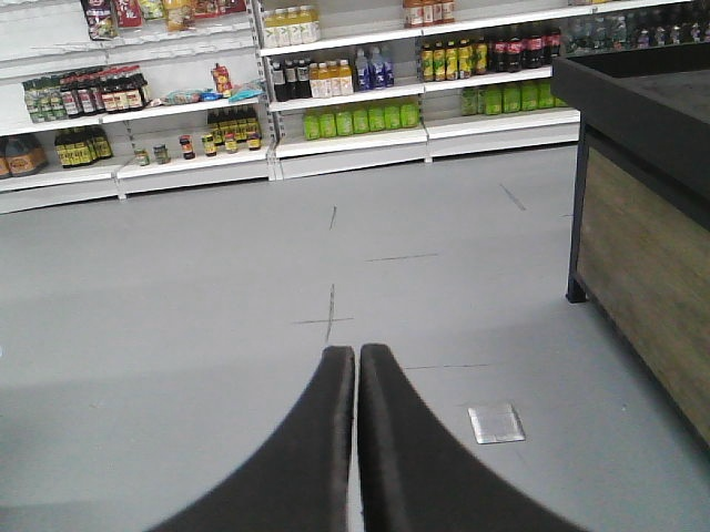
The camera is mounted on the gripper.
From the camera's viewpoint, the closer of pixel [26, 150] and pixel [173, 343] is pixel [173, 343].
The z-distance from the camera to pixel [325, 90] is 3.10 meters.
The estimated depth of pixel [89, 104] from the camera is 3.17 meters.
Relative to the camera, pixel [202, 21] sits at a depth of 3.22 meters.
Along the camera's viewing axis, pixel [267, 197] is 2.98 meters out.
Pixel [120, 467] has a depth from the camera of 1.36 meters.
